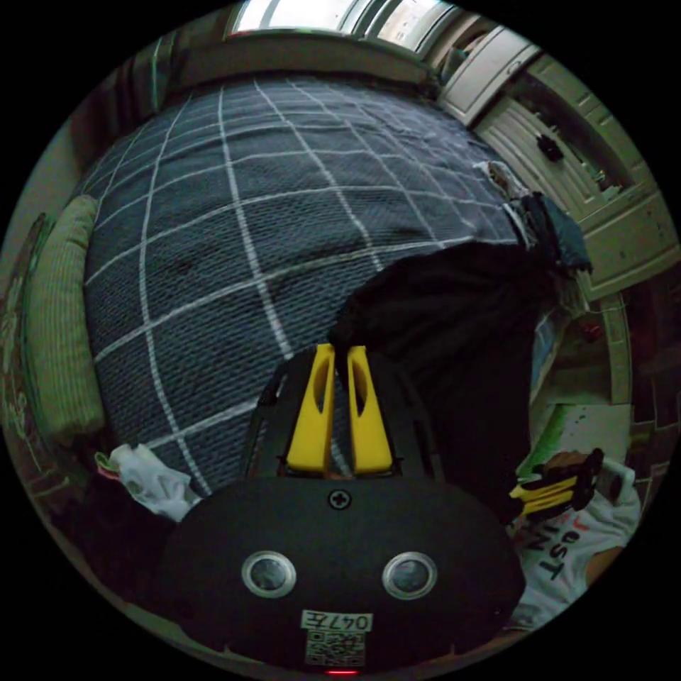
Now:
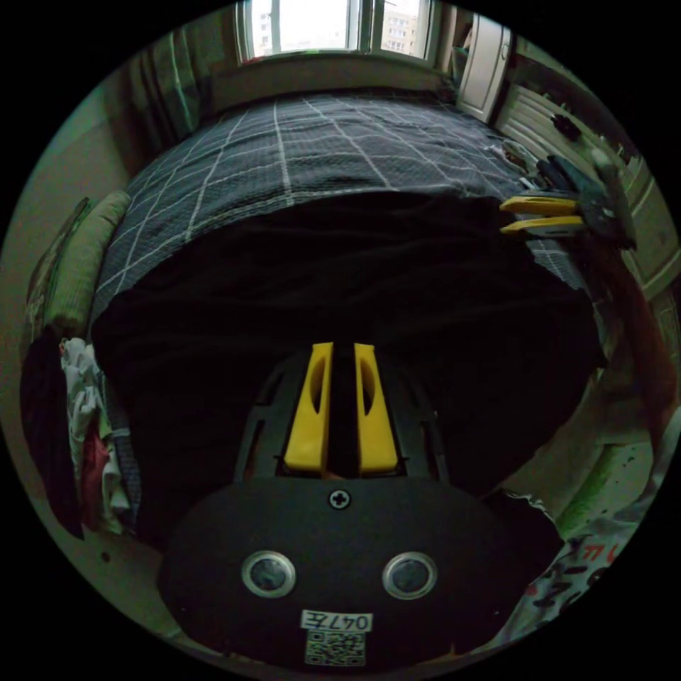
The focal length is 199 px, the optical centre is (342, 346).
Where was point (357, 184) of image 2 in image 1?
[415, 238]
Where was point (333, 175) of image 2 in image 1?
[395, 223]
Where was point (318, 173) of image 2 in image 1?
[382, 217]
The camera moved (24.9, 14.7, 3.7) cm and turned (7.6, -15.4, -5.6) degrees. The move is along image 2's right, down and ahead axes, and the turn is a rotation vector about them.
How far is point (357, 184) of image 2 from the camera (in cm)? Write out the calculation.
Match in image 1: (415, 238)
Lens distortion: too large to triangulate
Depth ~ 31.0 cm
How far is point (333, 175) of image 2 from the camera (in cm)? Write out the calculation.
Match in image 1: (395, 223)
Lens distortion: too large to triangulate
Depth ~ 31.4 cm
